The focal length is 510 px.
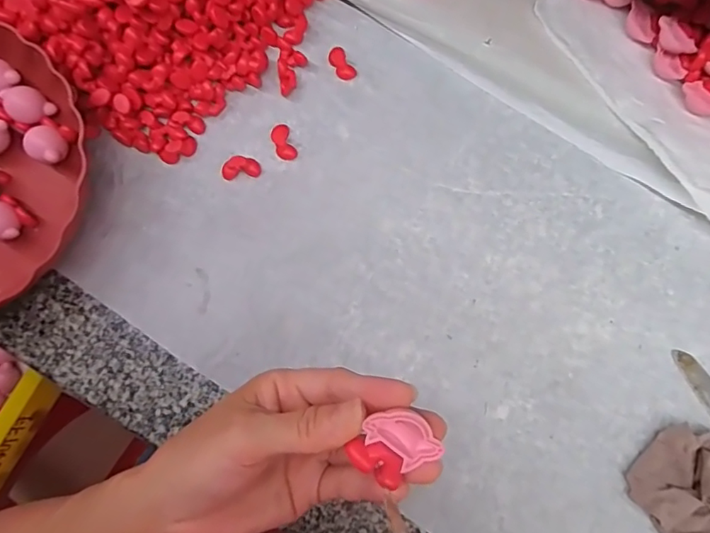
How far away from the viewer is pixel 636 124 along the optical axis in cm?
38.5

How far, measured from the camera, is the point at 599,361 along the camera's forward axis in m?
0.38

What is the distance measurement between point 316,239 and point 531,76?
8.89 inches

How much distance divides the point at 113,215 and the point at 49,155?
6.1 cm

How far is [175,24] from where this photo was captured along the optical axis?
433mm

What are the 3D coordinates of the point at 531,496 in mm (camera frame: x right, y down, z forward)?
(128, 167, 359)

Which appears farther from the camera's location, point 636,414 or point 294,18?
point 294,18

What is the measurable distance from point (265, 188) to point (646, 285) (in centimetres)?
31.9

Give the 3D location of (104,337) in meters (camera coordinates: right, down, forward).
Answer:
(-0.195, 0.056, 0.409)

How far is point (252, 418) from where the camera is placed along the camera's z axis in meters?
0.23

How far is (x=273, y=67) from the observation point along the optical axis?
1.461ft

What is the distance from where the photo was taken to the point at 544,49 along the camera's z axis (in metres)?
0.41

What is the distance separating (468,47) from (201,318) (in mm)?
311

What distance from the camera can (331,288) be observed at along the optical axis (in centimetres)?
40.2

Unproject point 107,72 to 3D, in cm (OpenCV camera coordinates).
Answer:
(-20.1, -15.7, 42.5)

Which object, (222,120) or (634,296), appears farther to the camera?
(222,120)

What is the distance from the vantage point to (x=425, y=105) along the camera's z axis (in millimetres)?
430

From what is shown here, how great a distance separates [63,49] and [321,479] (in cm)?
38.7

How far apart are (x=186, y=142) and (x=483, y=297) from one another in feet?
0.90

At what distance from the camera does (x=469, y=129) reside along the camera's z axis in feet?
1.39

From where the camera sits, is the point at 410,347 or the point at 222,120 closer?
the point at 410,347
